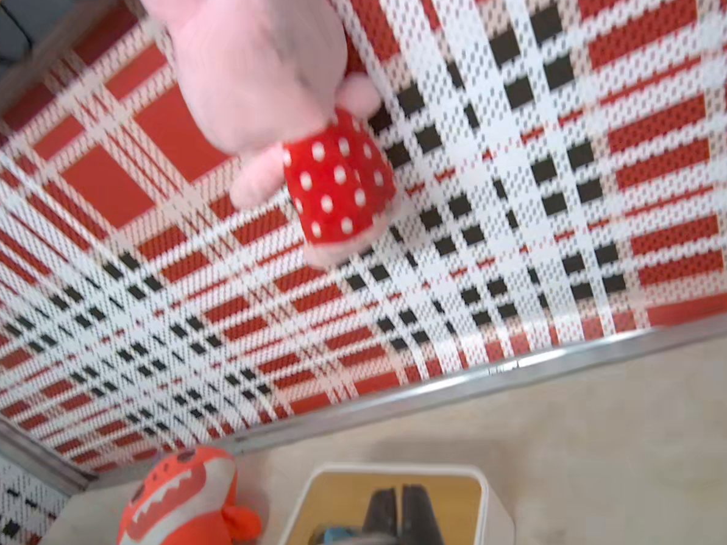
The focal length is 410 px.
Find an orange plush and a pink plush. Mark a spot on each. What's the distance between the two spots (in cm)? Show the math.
Orange plush: pixel (181, 524), depth ≈ 40.9 cm
Pink plush: pixel (251, 19), depth ≈ 23.2 cm
Difference in the image plane ≈ 38.5 cm
Depth difference = 40.9 - 23.2 = 17.7 cm
Straight-line distance = √(difference in the image plane² + depth difference²) = √(38.5² + 17.7²) = 42.4 cm
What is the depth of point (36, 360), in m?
0.605
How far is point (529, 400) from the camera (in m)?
0.403
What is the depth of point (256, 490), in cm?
50.2
